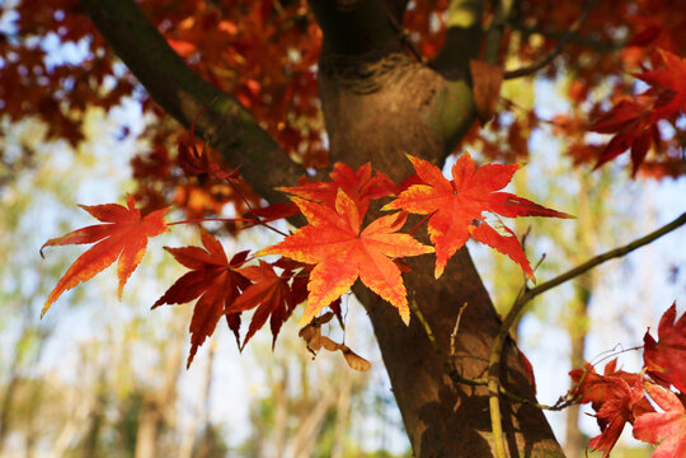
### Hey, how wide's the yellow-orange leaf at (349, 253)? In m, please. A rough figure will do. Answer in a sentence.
For the yellow-orange leaf at (349, 253), the width is 0.07 m.

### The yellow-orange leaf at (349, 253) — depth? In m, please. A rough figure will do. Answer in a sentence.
Judging by eye, the yellow-orange leaf at (349, 253) is 0.31 m from the camera.

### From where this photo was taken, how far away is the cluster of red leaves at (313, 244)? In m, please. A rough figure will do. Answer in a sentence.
From the lens, the cluster of red leaves at (313, 244) is about 0.31 m away.

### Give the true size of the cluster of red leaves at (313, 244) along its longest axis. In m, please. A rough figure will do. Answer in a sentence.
The real-world length of the cluster of red leaves at (313, 244) comes to approximately 0.23 m.

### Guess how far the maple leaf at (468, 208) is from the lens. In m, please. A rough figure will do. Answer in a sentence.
The range from the camera to the maple leaf at (468, 208) is 0.32 m.

